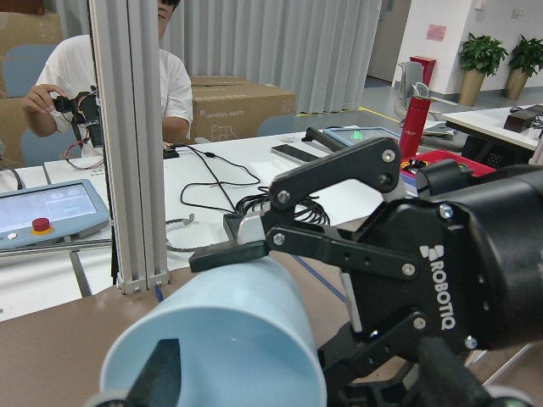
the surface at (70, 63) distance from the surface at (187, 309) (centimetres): 151.3
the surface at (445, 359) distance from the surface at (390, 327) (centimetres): 5.4
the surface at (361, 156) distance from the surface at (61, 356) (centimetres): 44.9
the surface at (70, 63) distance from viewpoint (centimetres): 137.6
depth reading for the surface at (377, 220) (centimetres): 18.3
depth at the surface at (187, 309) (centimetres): 13.5
